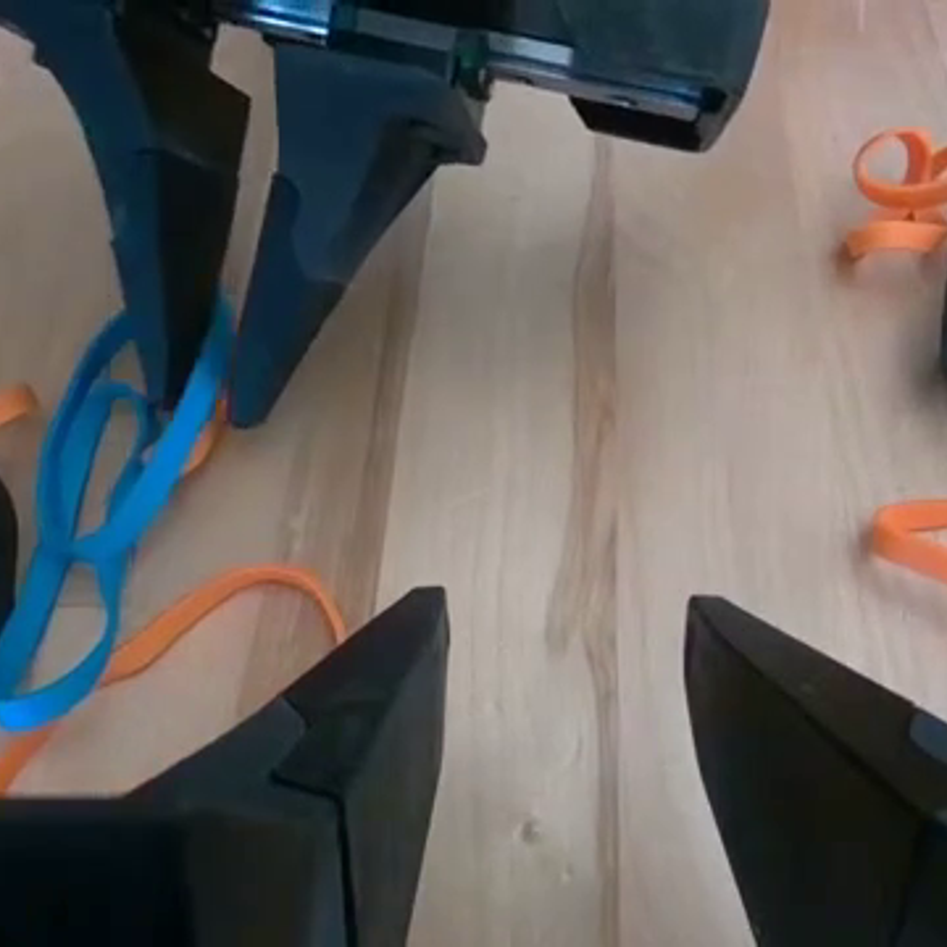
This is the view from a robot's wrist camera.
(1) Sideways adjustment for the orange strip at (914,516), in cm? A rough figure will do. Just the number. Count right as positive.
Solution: 7
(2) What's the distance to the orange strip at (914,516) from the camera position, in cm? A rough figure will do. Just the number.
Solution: 17
